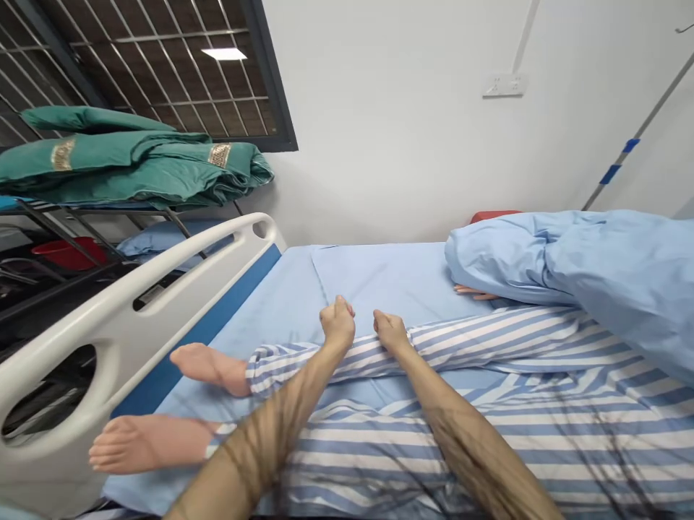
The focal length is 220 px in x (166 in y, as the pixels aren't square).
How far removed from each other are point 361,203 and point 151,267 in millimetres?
1014

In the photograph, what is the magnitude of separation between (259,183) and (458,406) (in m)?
1.367

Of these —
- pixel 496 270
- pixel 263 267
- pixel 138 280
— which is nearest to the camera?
pixel 138 280

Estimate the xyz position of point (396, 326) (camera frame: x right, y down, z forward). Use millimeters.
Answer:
(94, 166, 415)

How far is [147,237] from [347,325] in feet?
4.835

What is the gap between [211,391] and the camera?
484 millimetres

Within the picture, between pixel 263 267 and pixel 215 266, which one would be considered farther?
pixel 263 267

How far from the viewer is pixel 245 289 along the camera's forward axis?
2.502 feet

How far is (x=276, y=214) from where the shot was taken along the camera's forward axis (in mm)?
1524

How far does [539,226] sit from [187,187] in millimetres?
1142

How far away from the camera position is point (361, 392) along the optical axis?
44.2 centimetres

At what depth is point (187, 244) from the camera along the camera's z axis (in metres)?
0.566

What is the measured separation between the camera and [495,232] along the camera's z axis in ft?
1.823

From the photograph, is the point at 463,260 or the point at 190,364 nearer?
the point at 190,364

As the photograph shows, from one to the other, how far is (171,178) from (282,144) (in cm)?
56.1

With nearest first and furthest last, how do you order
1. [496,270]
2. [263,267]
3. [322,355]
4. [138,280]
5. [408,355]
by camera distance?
[322,355] < [408,355] < [138,280] < [496,270] < [263,267]

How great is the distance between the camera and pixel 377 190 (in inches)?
49.68

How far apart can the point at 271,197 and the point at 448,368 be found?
4.896 feet

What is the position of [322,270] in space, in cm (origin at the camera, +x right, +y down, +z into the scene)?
(-8.6, 5.0, 85.0)

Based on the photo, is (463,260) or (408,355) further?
(463,260)

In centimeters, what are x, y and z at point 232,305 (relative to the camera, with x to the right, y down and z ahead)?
(-33.3, 17.7, 70.2)

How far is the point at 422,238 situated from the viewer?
1.262 m

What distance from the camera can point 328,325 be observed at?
38.0cm
